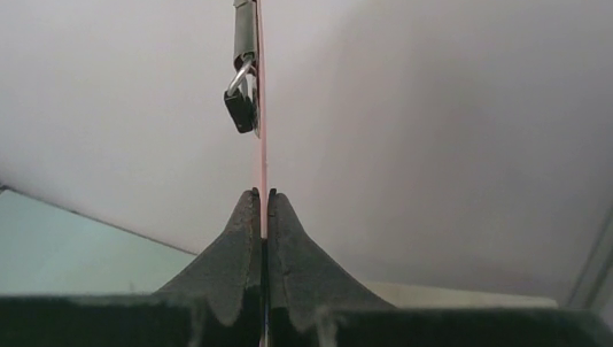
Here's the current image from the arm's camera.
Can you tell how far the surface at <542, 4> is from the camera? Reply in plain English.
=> 50.4 centimeters from the camera.
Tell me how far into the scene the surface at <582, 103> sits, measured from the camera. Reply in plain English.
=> That's 54.7 centimeters.
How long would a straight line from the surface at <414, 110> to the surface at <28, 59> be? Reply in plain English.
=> 68.0 centimeters
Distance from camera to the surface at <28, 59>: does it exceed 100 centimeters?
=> No.
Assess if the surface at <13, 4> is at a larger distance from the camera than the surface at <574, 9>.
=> Yes.
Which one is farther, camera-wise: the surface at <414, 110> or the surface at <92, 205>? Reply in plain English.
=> That's the surface at <92, 205>.
